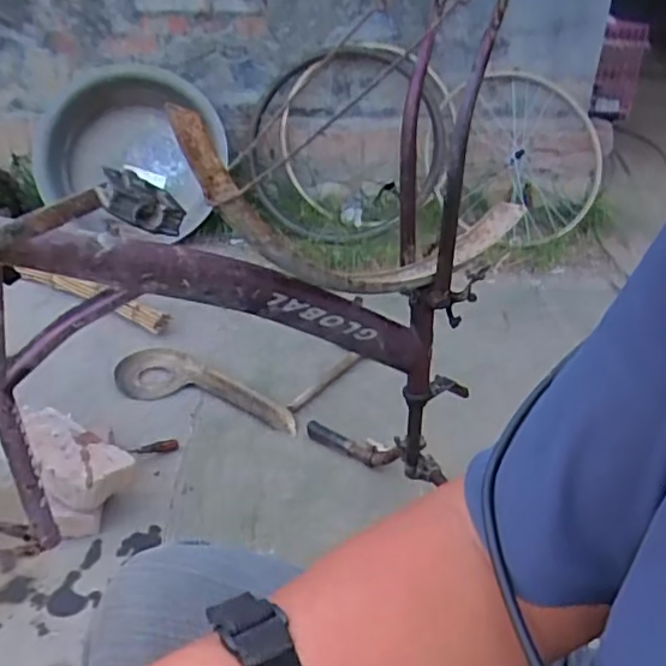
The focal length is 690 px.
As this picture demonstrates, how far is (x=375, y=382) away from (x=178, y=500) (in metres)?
0.463

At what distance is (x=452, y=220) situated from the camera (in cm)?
85.6

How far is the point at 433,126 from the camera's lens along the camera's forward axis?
68.91 inches

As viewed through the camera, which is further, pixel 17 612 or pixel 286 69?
pixel 286 69

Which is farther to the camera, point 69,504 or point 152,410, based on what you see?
point 152,410

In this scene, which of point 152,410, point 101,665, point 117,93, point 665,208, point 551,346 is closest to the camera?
point 101,665

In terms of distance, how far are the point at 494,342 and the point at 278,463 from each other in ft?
1.933

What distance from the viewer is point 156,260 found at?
73.4 cm

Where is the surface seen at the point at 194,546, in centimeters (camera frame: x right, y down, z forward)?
(-9.7, 14.9, 48.0)

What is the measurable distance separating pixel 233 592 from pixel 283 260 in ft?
1.334

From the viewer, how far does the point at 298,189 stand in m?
2.029

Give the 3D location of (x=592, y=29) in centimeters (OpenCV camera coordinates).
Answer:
(67.6, -79.3, 178.9)

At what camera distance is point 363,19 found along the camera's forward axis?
1525 mm

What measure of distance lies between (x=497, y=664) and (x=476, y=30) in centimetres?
160.8

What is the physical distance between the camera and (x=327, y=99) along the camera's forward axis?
5.892 feet

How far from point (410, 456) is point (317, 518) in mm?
194

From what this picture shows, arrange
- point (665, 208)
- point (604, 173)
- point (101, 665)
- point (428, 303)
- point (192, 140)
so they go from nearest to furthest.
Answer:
point (101, 665) → point (192, 140) → point (428, 303) → point (604, 173) → point (665, 208)

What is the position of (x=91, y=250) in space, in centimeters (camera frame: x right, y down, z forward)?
(-24.5, -8.4, 69.8)

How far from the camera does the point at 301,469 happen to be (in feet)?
4.002

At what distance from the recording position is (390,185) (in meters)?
2.014

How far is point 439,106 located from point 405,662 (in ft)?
5.294

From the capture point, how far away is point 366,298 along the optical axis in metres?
0.868

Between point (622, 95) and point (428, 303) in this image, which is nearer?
point (428, 303)
